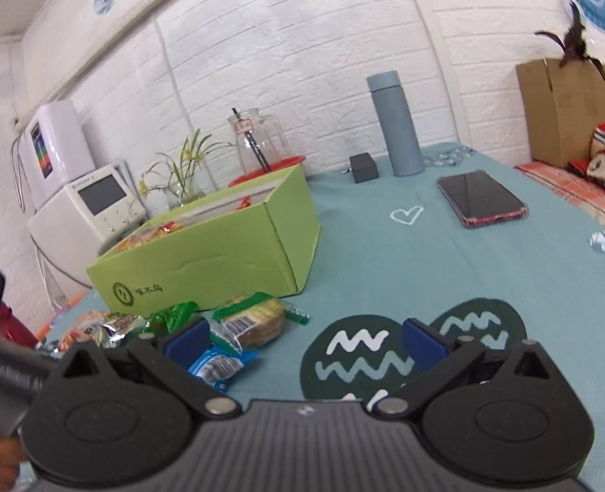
Input: distance camera point (362,289)
In millimetres, please. Just the number.
Output: 240
Input: Compute the depth of point (180,303) in camera coordinates. In millimetres, please. Just the number.
Output: 297
Input: I want the one farther from the camera, point (84,358) or point (373,334).
Output: point (373,334)
Input: What distance separates point (459,291) from the camera, in millimetres? Just the number.
Output: 192
Input: Checking: how far is point (81,209) from my camera right now, in millimetres? Just the number.
Output: 650
